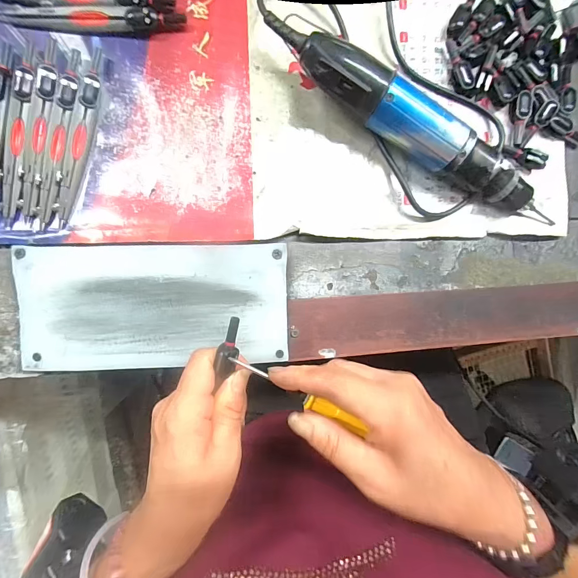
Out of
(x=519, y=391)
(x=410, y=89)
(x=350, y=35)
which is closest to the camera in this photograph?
(x=410, y=89)

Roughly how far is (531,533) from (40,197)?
385mm

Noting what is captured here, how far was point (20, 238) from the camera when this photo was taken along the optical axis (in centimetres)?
25.3

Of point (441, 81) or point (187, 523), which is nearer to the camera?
point (187, 523)

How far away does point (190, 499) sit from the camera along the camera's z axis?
20.4 cm

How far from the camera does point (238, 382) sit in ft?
0.786

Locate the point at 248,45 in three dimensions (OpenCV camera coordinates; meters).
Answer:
(-0.033, -0.194, 0.273)

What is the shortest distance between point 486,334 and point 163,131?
1.036 feet

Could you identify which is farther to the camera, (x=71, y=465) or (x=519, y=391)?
(x=519, y=391)

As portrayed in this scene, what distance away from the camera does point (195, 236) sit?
0.267 metres

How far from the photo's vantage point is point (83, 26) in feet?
0.846

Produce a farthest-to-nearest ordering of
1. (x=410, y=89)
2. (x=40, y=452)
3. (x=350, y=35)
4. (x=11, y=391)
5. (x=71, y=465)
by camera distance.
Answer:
(x=71, y=465), (x=40, y=452), (x=11, y=391), (x=350, y=35), (x=410, y=89)

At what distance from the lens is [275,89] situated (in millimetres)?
276

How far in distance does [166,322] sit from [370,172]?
205 millimetres

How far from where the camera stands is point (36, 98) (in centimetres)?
24.9

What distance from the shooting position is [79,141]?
256 millimetres

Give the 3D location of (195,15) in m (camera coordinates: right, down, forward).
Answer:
(-0.073, -0.213, 0.268)

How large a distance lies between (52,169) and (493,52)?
0.364 m

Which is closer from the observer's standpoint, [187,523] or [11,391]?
[187,523]

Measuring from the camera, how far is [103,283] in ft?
0.840

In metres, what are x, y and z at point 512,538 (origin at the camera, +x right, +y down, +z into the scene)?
(0.126, 0.141, 0.194)

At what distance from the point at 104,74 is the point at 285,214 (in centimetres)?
17.3

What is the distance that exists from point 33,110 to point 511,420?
32.66 inches
